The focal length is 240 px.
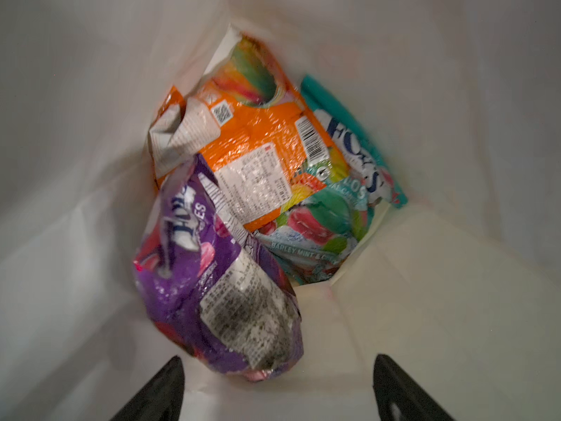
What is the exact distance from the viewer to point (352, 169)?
188 millimetres

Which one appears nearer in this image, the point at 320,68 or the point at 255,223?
the point at 320,68

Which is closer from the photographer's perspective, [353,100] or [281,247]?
[353,100]

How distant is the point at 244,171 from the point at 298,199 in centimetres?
4.7

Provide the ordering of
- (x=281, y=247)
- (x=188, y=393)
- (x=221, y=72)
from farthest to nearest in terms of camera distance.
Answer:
(x=281, y=247) → (x=221, y=72) → (x=188, y=393)

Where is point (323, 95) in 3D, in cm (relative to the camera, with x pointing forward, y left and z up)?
(17.3, -3.0, 7.6)

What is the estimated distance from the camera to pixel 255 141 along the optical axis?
166 mm

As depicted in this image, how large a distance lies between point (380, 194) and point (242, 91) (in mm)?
132

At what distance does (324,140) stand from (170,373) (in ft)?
0.522

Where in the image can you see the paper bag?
(59, 182)

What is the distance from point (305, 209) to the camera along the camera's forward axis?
192 mm

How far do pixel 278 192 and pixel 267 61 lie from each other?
0.082m

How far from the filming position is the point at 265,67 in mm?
164

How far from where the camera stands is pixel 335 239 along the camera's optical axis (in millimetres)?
212

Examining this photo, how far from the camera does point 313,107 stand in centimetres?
17.8

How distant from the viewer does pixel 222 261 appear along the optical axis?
11.3 cm

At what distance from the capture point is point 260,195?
17.4cm

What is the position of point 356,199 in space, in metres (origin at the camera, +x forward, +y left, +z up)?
(0.197, -0.063, 0.007)
